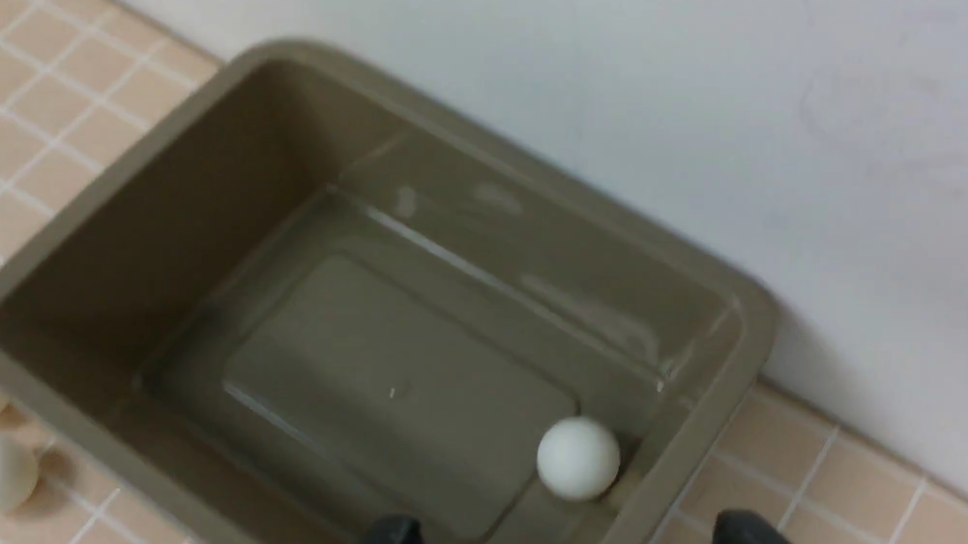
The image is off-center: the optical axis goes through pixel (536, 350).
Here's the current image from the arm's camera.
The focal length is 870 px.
Estimate the camera-relative 3D coordinates of the white table tennis ball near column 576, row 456. Units: mm. Axes: x right, y down, z forward.
=> (19, 50, 412)
